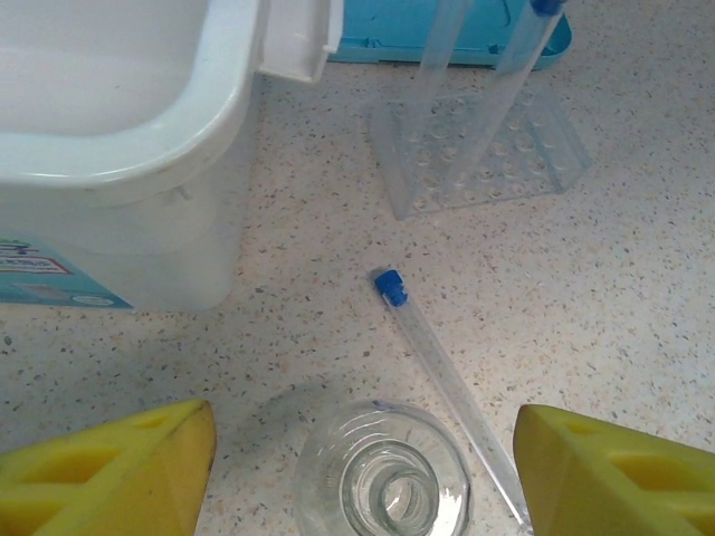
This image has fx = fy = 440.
1. Determine whether the worktop at (626, 292) or the loose blue-capped tube at (447, 381) is closer to the camera.
the loose blue-capped tube
2. Which one's further back, the rack at (480, 152) or the spot at (260, 496)?
the rack at (480, 152)
3. Quick one: the spot at (375, 38) or the spot at (36, 260), which is farther out from the camera?
the spot at (375, 38)
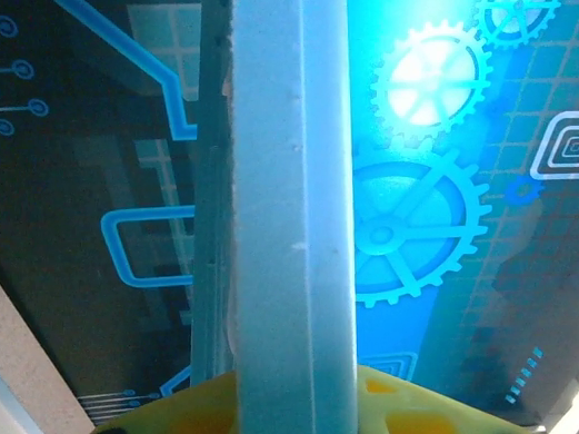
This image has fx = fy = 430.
4. Determine whether the pale slab at (287, 185) or the spot at (171, 237) is closer to the camera.
the pale slab at (287, 185)
5. Which one's further back, the spot at (118, 200) or the spot at (516, 26)?
the spot at (118, 200)
6. Quick one: the spot at (382, 36) or the spot at (95, 377), which is farther out from the camera?
the spot at (95, 377)
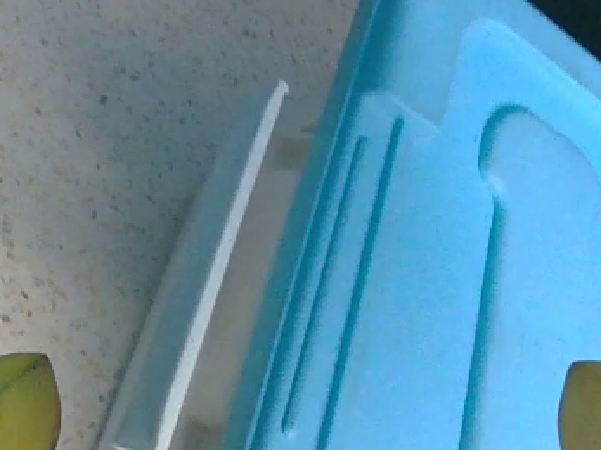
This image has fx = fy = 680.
7. Determine whether the spot at (25, 400) or the spot at (551, 229) is closer to the camera.
the spot at (25, 400)
8. Which one's further back, the spot at (104, 428) or the spot at (451, 191)?
the spot at (104, 428)
9. Quick one: the spot at (0, 87) or the spot at (359, 224), which is farther out from the camera?
the spot at (0, 87)
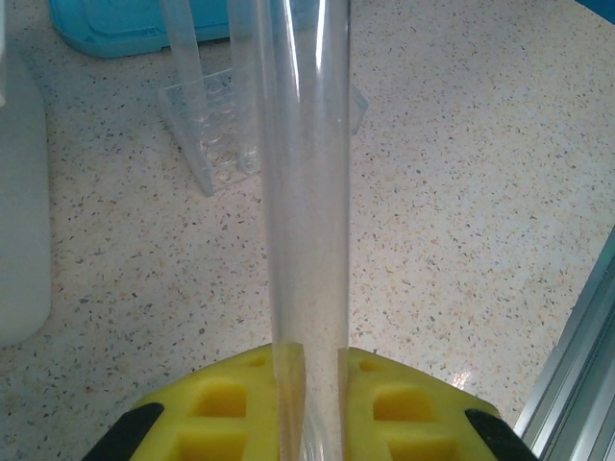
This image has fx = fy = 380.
10. Determine whether the spot at (389, 378) or the spot at (470, 116) is closer to the camera.
the spot at (389, 378)
11. Which one's further back, the spot at (485, 72) or the spot at (220, 174)?
the spot at (485, 72)
12. Quick one: the spot at (429, 33) or the spot at (395, 409), which is farther out from the camera?
the spot at (429, 33)
